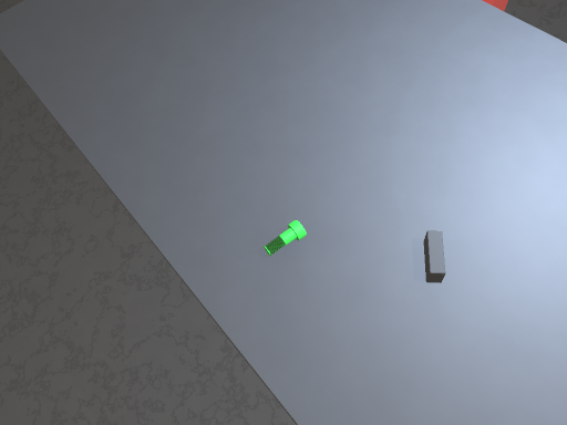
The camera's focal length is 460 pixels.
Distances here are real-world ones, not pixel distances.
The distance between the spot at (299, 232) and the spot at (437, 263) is 8.2 in.
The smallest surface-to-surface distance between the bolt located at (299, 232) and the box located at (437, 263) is 7.2 in.
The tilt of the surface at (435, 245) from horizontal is 0 deg.
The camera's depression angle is 60 deg.
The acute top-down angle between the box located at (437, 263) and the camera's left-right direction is 85 deg.
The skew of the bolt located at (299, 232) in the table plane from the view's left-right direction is 35 deg.
